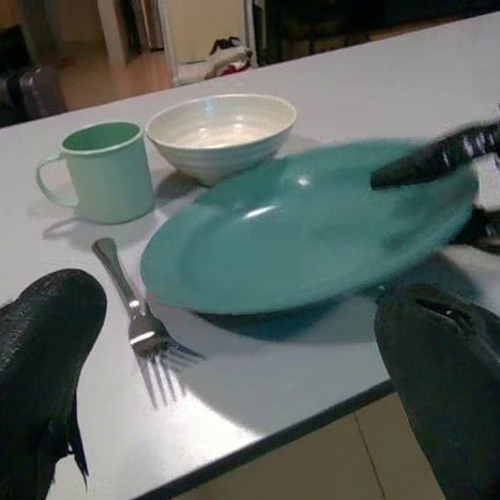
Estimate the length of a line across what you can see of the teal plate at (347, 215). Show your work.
True size: about 22.0 cm
Edges: (144, 278), (473, 176)
Apparent size = sqrt((473 - 144)^2 + (278 - 176)^2) = 344 px
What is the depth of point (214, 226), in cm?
36.0
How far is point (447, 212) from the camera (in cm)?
26.9
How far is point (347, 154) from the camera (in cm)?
36.8
